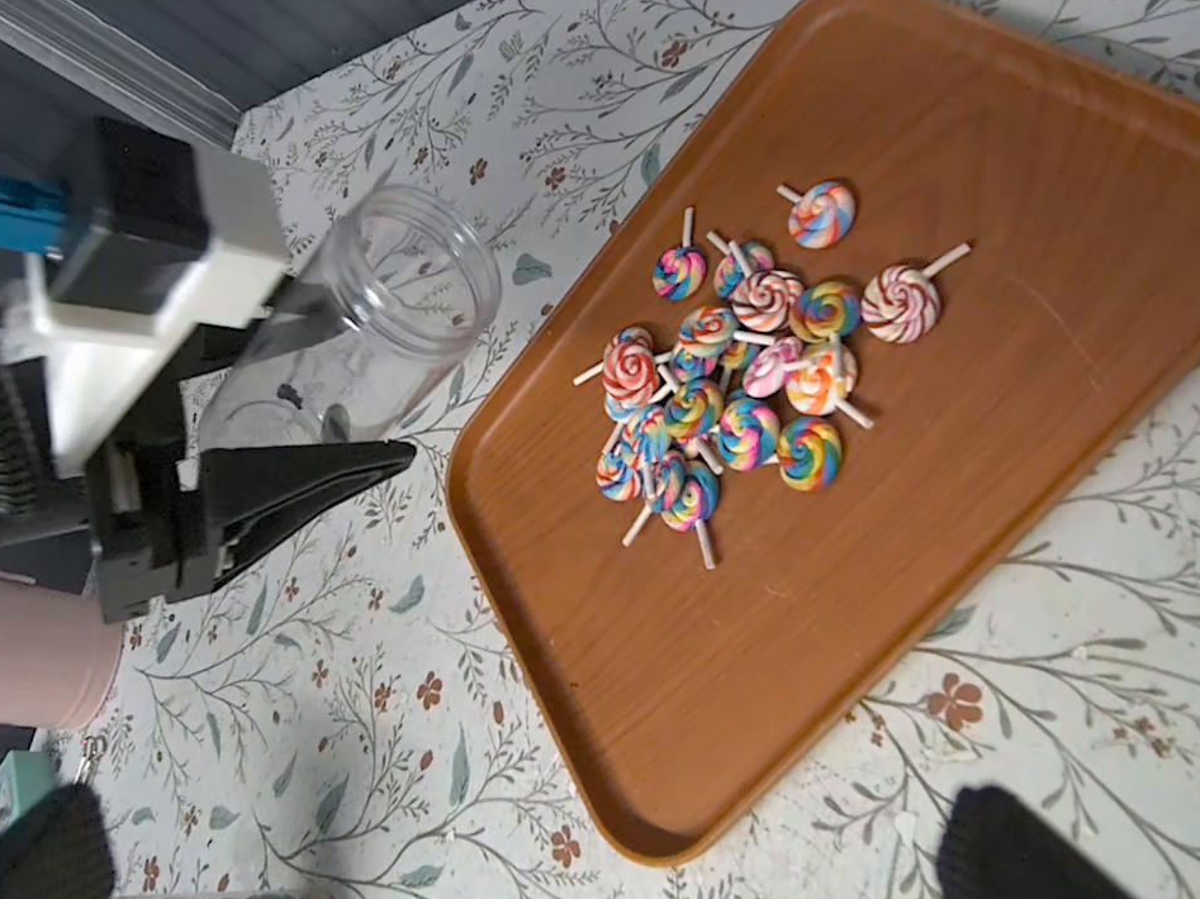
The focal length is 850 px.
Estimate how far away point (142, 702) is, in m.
0.60
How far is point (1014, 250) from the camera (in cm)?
29.8
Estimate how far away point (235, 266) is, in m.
0.18
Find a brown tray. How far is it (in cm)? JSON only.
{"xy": [1120, 200], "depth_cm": 28.0}
